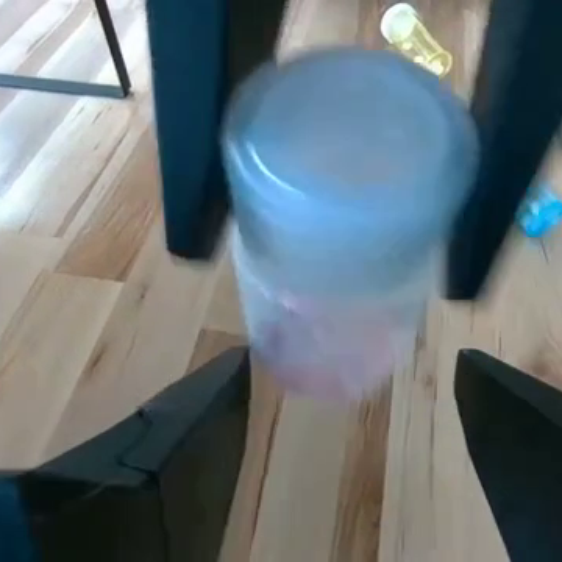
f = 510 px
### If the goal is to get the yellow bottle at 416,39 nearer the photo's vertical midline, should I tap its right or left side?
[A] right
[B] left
A

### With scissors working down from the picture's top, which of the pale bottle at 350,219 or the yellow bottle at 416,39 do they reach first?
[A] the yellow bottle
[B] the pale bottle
A

